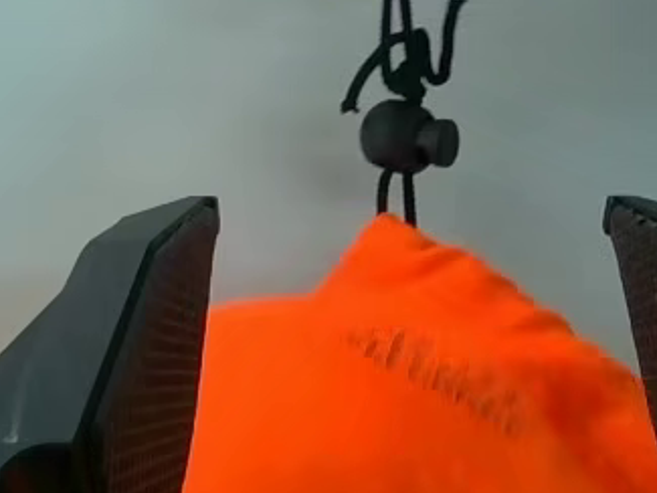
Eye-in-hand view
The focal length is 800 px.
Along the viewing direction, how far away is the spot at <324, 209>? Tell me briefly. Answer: Maybe 192 mm.
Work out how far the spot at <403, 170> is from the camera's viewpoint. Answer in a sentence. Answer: Its depth is about 166 mm.
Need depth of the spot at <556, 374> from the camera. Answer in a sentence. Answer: Its depth is about 158 mm.
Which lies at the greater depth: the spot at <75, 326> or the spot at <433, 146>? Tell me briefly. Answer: Probably the spot at <433, 146>.
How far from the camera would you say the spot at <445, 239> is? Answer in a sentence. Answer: Its depth is about 188 mm.
